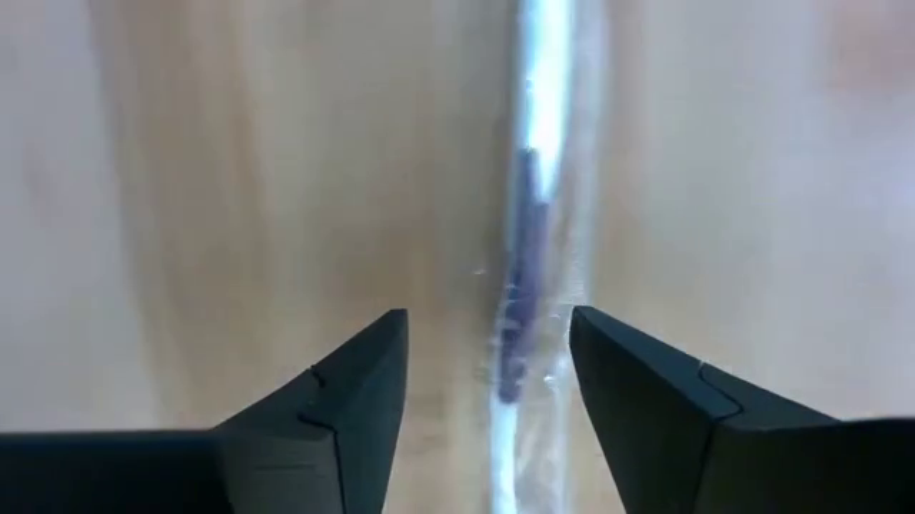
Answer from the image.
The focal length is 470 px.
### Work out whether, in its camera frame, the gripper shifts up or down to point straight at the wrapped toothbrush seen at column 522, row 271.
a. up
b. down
a

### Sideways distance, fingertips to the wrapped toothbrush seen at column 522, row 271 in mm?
right: 5 millimeters

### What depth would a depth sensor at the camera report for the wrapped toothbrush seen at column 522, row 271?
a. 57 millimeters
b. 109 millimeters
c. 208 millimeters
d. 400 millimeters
b

